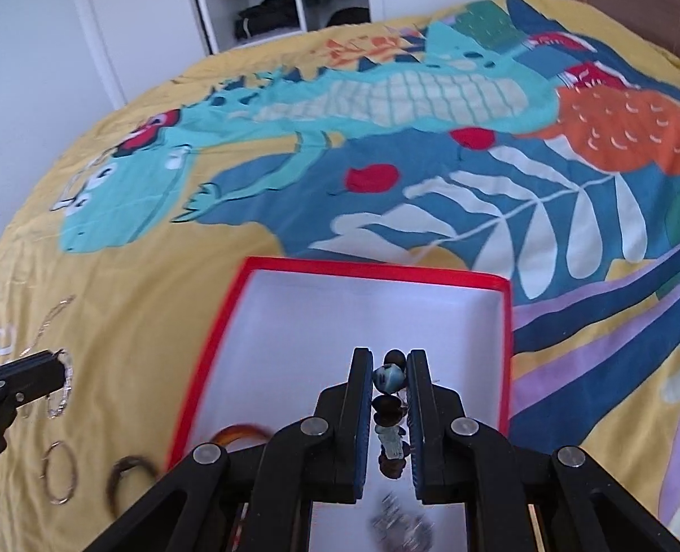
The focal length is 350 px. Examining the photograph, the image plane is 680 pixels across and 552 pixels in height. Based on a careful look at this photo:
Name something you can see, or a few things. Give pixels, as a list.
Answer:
- dark beaded bracelet (388, 377)

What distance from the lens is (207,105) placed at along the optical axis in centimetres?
63.5

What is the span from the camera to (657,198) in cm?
23.0

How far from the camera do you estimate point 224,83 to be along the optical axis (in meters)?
0.696

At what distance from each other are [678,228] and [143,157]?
815 mm

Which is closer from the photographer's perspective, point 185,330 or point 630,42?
point 185,330

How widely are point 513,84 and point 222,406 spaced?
59.3 centimetres

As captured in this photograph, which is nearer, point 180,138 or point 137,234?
point 137,234

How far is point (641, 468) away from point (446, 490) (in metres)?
0.203

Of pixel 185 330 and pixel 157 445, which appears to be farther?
pixel 185 330

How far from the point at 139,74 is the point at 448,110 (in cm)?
221.9

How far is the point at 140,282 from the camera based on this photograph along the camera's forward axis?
35.1 cm

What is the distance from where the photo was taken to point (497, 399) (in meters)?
0.191

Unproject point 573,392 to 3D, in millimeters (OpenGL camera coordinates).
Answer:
(152, -80, -184)

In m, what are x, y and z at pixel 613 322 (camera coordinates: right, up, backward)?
(0.204, -0.037, -0.202)

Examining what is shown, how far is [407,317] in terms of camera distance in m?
0.257

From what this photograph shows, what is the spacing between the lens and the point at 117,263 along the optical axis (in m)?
0.387

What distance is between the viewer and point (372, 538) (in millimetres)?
173
